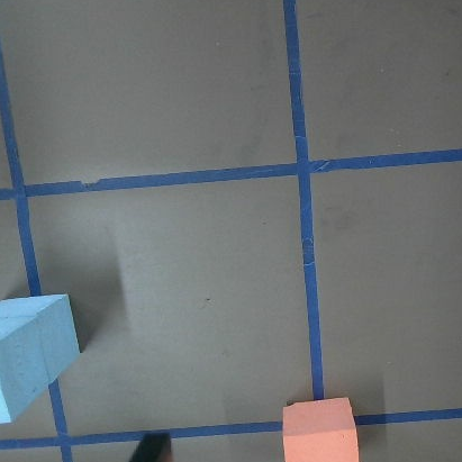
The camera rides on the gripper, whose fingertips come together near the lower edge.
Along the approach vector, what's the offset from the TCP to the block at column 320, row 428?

about 26.4 centimeters

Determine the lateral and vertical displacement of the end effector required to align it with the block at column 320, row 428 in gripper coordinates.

right 1.4 centimeters, down 11.8 centimeters

